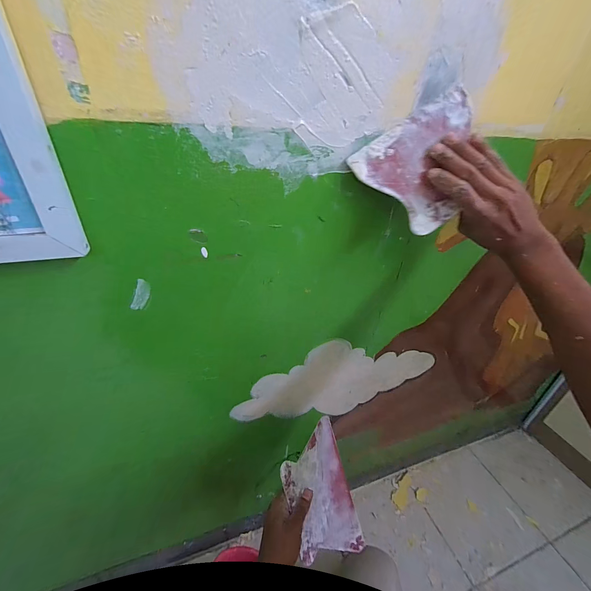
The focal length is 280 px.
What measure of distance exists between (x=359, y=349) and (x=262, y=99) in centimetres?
44.9

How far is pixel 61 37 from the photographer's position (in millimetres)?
229

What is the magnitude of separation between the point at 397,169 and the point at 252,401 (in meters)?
0.455

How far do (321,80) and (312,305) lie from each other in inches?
11.52

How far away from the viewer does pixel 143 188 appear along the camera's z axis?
0.301 meters

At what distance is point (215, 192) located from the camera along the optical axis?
0.327 meters

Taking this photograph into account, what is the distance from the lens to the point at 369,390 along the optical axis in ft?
2.176

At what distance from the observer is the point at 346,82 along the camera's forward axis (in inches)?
12.38

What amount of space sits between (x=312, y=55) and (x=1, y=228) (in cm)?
34.3

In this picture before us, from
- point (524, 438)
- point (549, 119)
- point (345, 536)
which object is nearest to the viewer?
point (549, 119)

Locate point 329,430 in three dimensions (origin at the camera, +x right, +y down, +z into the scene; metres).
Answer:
(0.066, 0.262, 0.551)

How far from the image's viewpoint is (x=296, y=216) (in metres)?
0.374

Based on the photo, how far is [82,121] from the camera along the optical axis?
257 millimetres

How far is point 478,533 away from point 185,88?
126.7 centimetres

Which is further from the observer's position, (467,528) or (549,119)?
(467,528)

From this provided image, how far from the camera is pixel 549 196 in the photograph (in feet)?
1.707

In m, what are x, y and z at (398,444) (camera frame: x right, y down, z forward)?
(0.337, 0.488, 0.932)

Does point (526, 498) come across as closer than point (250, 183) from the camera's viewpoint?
No

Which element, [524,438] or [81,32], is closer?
[81,32]

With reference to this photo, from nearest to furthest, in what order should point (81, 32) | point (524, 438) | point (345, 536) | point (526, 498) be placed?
point (81, 32)
point (345, 536)
point (526, 498)
point (524, 438)

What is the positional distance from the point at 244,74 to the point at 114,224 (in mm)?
205

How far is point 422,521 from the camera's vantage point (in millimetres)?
883

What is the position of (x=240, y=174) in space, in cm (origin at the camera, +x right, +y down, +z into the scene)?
(-6.4, -13.9, 32.6)
